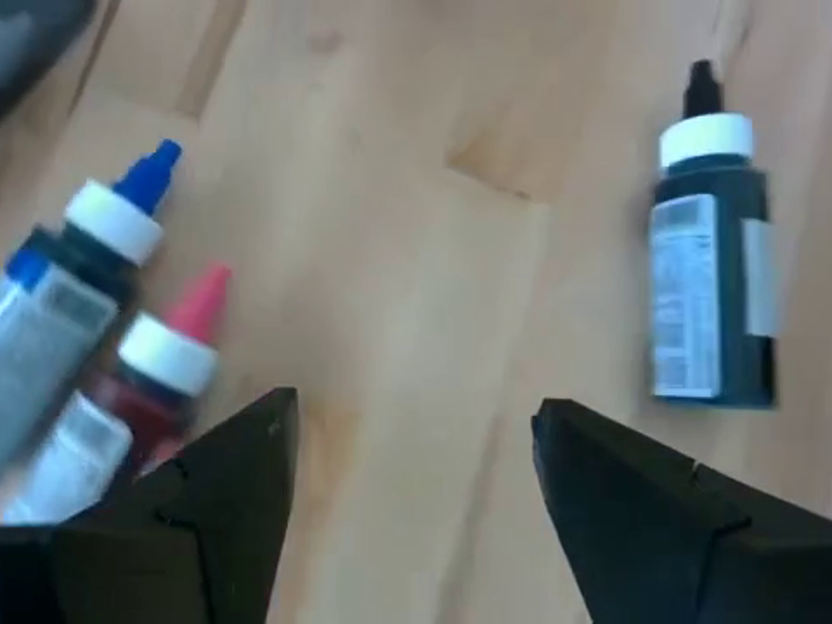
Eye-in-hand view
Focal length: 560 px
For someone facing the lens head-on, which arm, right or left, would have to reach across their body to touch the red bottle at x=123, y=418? left
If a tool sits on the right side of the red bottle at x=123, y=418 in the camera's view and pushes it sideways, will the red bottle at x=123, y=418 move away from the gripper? yes
